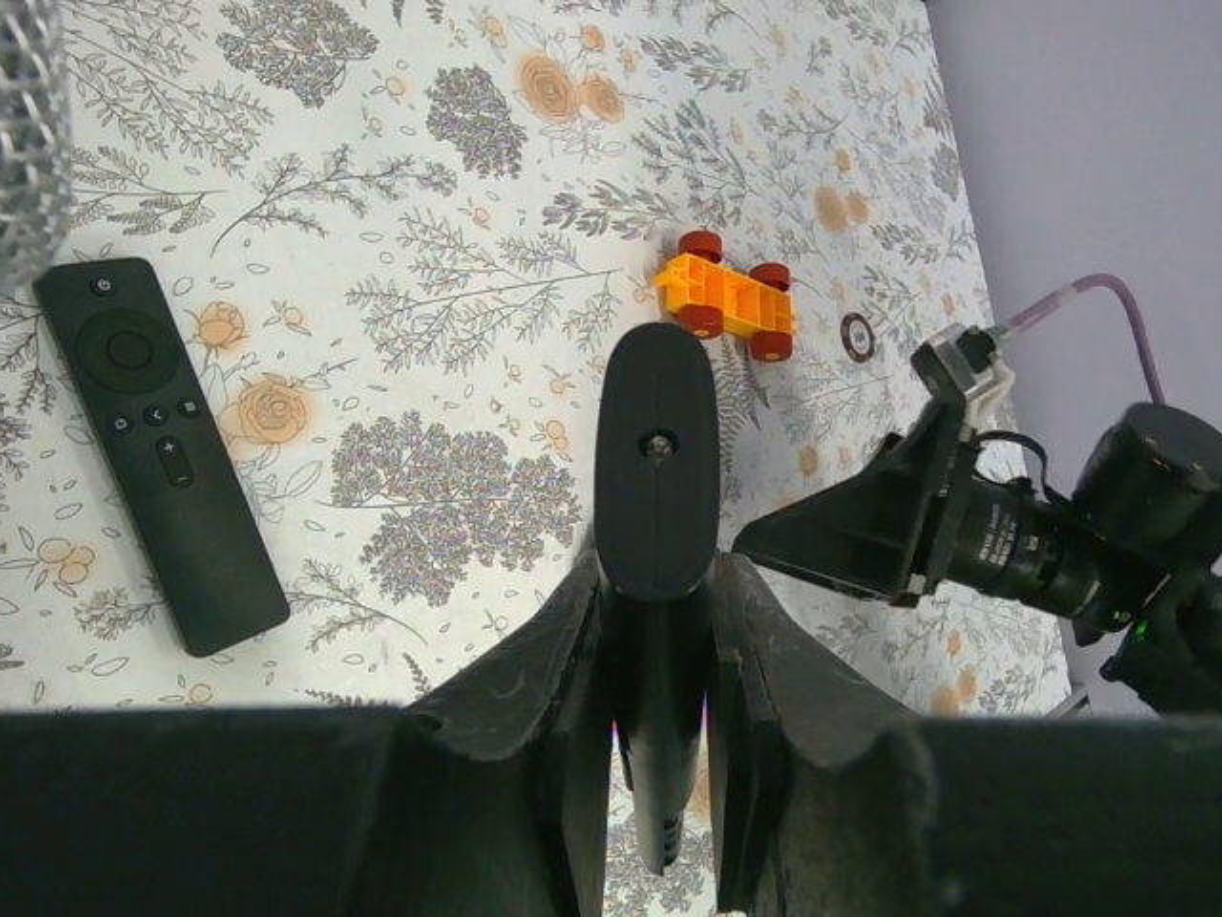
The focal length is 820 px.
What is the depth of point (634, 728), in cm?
11.8
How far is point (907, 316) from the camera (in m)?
0.704
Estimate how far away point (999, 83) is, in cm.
80.8
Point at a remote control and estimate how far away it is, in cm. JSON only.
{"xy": [109, 316], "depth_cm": 29.8}
